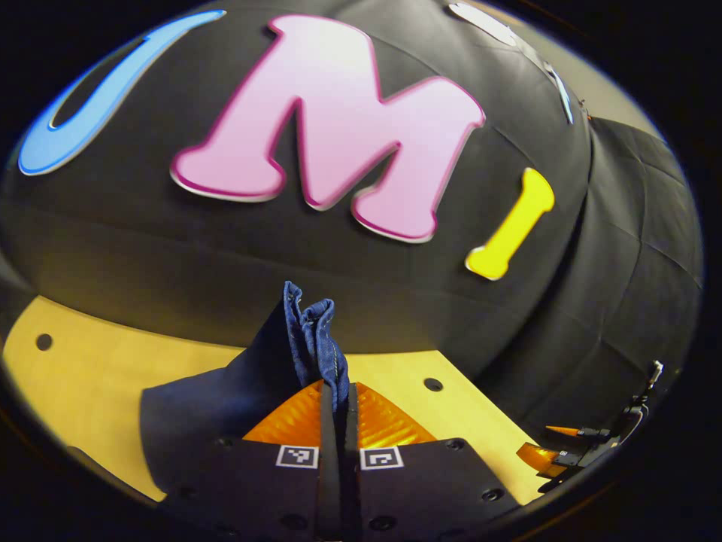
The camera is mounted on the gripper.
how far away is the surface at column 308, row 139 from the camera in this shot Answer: Depth: 0.227 metres.
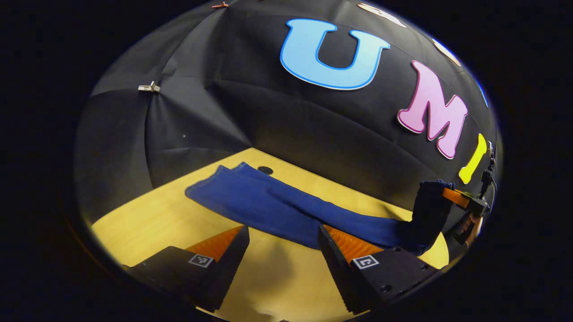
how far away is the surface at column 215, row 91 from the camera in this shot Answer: Depth: 0.468 metres.
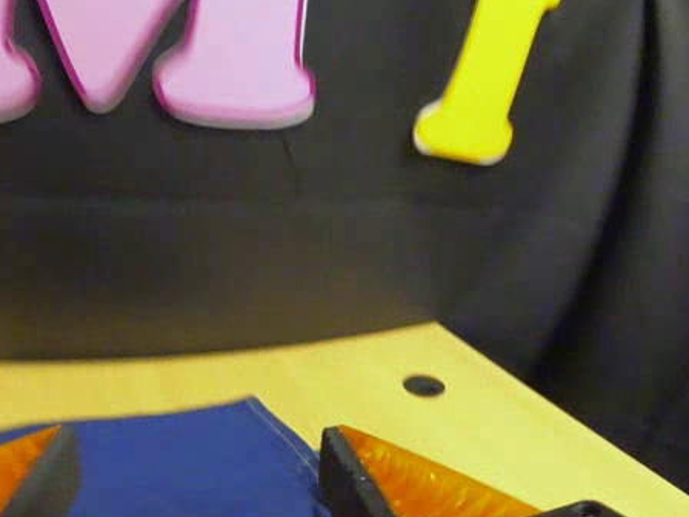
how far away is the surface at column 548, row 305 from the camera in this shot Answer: Depth: 0.854 metres.
